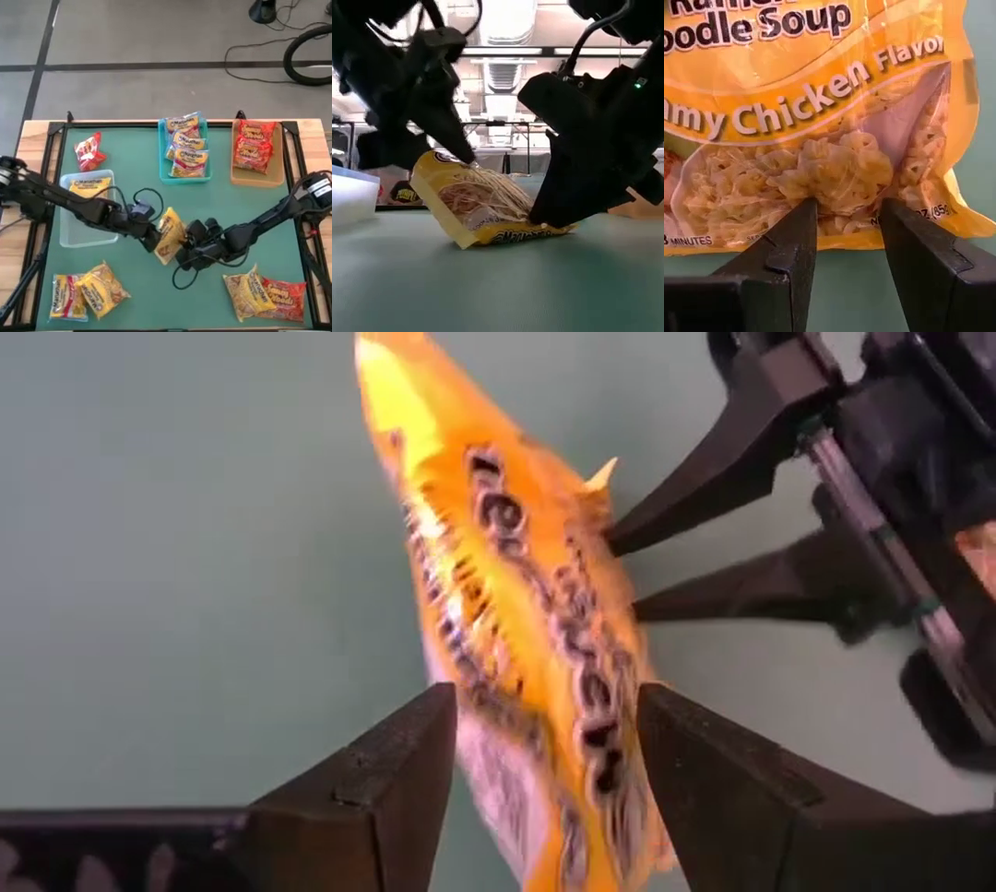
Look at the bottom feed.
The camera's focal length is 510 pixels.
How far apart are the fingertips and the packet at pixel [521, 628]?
About 2.2 cm.

